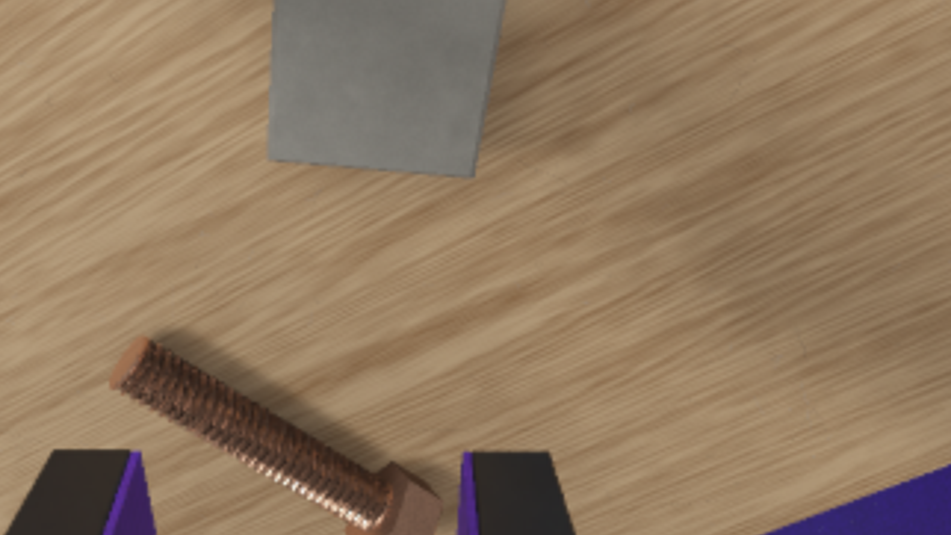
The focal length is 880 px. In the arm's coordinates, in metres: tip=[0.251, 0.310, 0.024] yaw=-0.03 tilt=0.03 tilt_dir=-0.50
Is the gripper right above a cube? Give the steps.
Cube: at (382, 39)
Going straight down, the gripper lands at: (339, 91)
Error right in the picture ≈ 0.010 m
Error up in the picture ≈ 0.012 m
Picture right, in the arm's axes = (cos(yaw), sin(yaw)) = (cos(-0.03), sin(-0.03)) = (1.000, -0.030)
Picture up, in the arm's axes = (-sin(yaw), cos(yaw)) = (0.030, 1.000)
Move = error right × picture right + error up × picture up = 0.010 × (1.000, -0.030) + 0.012 × (0.030, 1.000) = (0.010, 0.012) m
Target = tip + move = (0.251, 0.310) + (0.010, 0.012) = (0.261, 0.322) m
Length of the move = √(0.010² + 0.012²) = 0.016 m
Lined up (within 0.02 m)? 0.016 < 0.02, so yes
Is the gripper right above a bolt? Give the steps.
Bolt: at (285, 453)
Going straight down, the gripper lands at: (339, 91)
Error right in the picture ≈ -0.023 m
Error up in the picture ≈ -0.145 m
Picture right, in the arm's axes = (cos(yaw), sin(yaw)) = (cos(-0.03), sin(-0.03)) = (1.000, -0.030)
Picture up, in the arm's axes = (-sin(yaw), cos(yaw)) = (0.030, 1.000)
Move = error right × picture right + error up × picture up = -0.023 × (1.000, -0.030) + (-0.145) × (0.030, 1.000) = (-0.027, -0.144) m
Target = tip + move = (0.251, 0.310) + (-0.027, -0.144) = (0.224, 0.166) m
Length of the move = √((-0.027)² + (-0.144)²) = 0.147 m
Lined up (within 0.02 m)? 0.147 ≥ 0.02, so no
